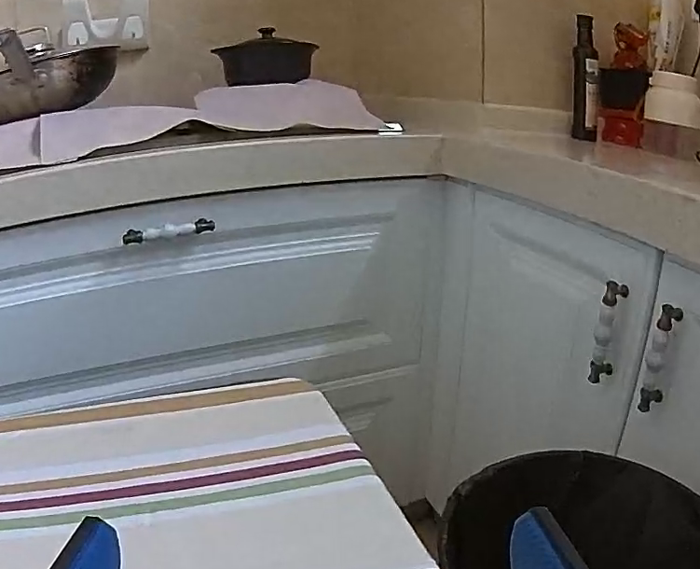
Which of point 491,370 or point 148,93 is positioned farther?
point 148,93

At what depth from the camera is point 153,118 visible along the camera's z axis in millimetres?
733

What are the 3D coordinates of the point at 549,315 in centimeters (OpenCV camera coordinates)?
(25.2, 3.4, 69.3)

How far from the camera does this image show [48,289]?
0.671m

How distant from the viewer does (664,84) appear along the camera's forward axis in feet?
2.743

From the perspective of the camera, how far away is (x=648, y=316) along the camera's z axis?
54.4 cm

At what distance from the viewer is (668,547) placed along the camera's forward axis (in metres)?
0.435

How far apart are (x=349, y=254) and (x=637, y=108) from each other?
1.999 feet

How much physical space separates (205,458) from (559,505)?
0.343 m

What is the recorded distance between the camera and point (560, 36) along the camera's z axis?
0.937m

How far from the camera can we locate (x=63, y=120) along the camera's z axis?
0.741 metres

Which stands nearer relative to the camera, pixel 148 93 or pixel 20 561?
pixel 20 561

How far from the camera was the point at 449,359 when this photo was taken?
92.4 cm

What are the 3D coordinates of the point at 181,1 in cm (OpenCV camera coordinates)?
(-35.5, -63.9, 111.8)

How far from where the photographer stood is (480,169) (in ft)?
2.465

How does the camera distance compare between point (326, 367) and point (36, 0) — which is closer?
point (326, 367)

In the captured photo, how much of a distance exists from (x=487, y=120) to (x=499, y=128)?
0.028 metres

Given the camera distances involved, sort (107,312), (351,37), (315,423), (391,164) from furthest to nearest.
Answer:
(351,37) → (391,164) → (107,312) → (315,423)

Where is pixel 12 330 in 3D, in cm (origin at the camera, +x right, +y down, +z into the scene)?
(-44.7, 4.8, 66.4)

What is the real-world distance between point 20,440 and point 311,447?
241 millimetres

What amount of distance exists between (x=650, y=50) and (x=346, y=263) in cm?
72.9

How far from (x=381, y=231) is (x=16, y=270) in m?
0.514

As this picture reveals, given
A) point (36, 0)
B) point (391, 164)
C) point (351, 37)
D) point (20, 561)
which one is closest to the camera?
point (20, 561)
